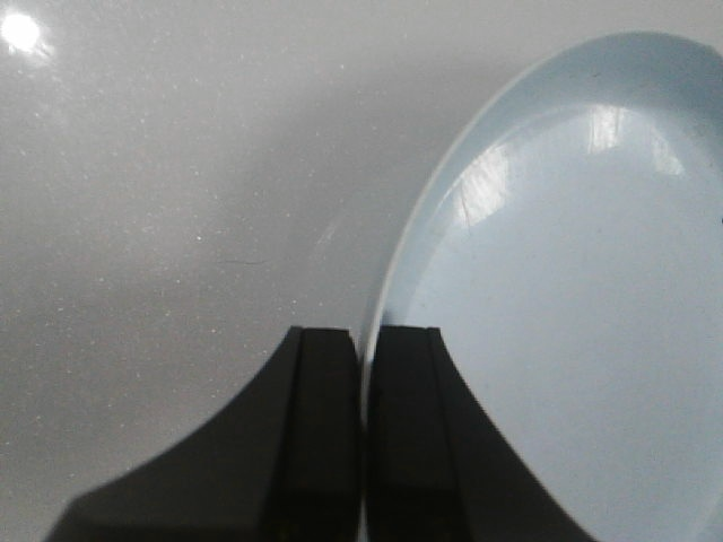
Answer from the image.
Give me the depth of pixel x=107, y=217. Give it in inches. Approx. 6.2 inches
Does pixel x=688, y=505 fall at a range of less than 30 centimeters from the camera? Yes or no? Yes
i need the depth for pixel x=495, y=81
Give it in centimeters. Approx. 18.8 centimeters
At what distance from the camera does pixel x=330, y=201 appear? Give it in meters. Approx. 0.172 meters
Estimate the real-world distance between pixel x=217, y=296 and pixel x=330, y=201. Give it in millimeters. Approx. 44 millimeters
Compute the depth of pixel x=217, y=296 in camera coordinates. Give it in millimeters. Approx. 162 millimeters
